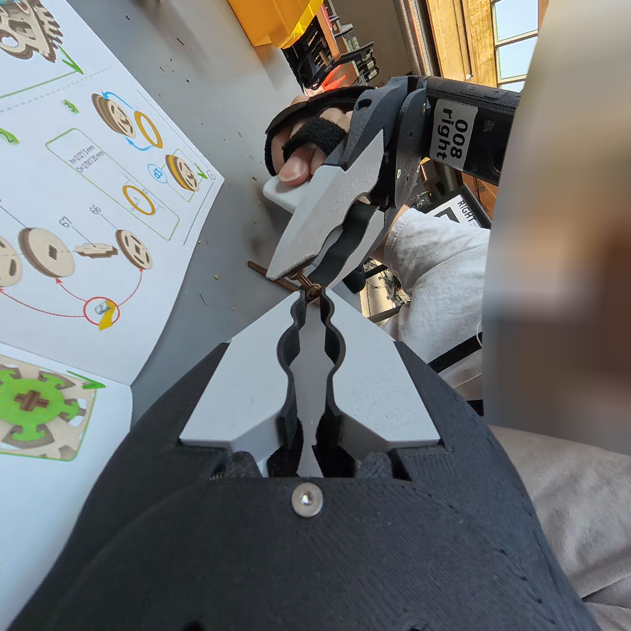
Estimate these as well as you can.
Of the point at (x=275, y=420) and the point at (x=395, y=230), which one is farther from the camera? point at (x=395, y=230)
what's the real distance the point at (x=347, y=464) to the point at (x=395, y=230)
Give it in metres. No need to be exact. Just the number. 0.35
Tell me the distance between the point at (x=80, y=431) and the point at (x=164, y=119). Give it in metres. No need to be exact. Just the number. 0.17
the depth at the point at (x=272, y=247) (metres)? No need to be exact. Just the number. 0.22
From this vantage point, how far off is the point at (x=347, y=464) (metres)? No need to be exact. Just the number. 0.17
Using depth, how far is the point at (x=359, y=250) from the point at (x=275, y=420) (metres)? No need to be exact. Just the number. 0.14
Give the depth of the point at (x=80, y=431) relative to the camera. Give it in metres. No need to be exact. Just the number. 0.07
So how far away from us is the point at (x=164, y=119) in this picture (metres)? No need to be exact. Just the number. 0.15
